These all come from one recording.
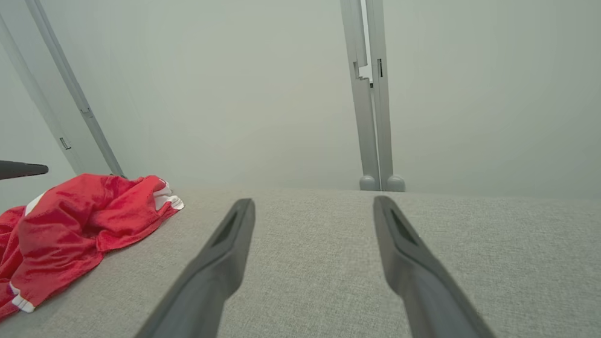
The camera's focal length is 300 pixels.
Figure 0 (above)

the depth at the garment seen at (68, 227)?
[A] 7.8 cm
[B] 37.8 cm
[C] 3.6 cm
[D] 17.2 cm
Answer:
B
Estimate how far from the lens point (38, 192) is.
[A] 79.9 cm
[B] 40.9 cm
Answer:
A
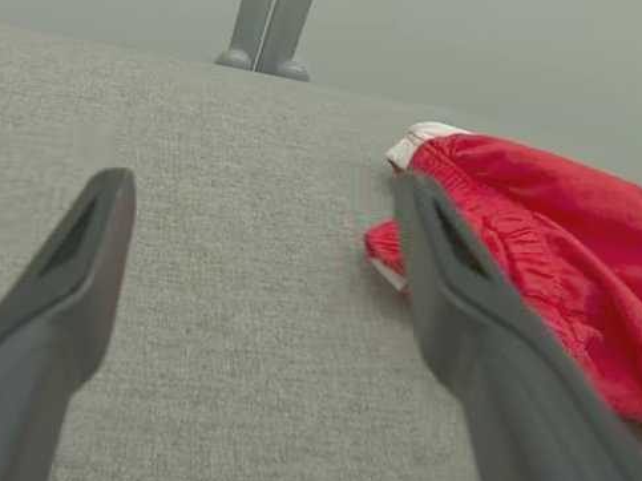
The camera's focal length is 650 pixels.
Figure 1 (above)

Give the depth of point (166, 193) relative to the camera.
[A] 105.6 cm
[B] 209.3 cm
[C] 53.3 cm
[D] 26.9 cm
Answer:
D
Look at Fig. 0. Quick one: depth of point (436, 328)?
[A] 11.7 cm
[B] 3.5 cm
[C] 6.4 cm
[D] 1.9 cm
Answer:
C
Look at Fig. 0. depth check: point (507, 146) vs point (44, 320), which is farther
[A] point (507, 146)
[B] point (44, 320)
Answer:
A
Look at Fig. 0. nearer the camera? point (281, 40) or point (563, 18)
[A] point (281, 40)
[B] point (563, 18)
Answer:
B
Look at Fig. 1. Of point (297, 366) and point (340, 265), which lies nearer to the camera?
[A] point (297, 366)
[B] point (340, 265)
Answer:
A
